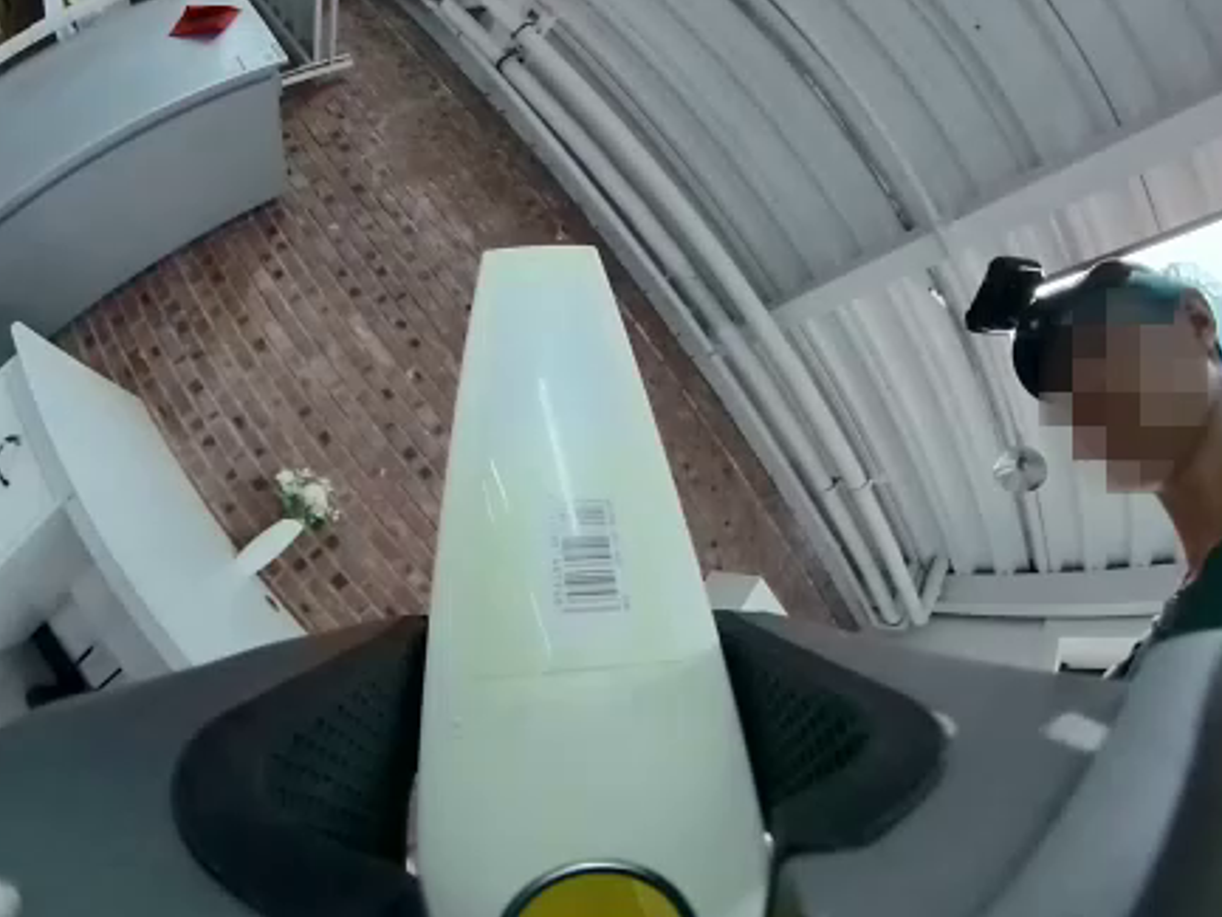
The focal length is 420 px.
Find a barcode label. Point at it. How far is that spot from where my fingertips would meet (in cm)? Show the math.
Where the fingertips would meet: at (608, 614), depth: about 11.0 cm
Barcode label: at (582, 540), depth: about 9.4 cm
Ahead = object depth - fingertip depth = 9.4 - 11.0 = -1.6 cm
Right of the fingertips: about -0.7 cm
Down from the fingertips: about -2.6 cm
Distance = sqrt(ahead^2 + right^2 + down^2) = sqrt((-1.6)^2 + (-0.7)^2 + (-2.6)^2) = 3.1 cm
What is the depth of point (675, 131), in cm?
164.3
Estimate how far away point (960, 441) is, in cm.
154.8
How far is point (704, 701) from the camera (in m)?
0.070
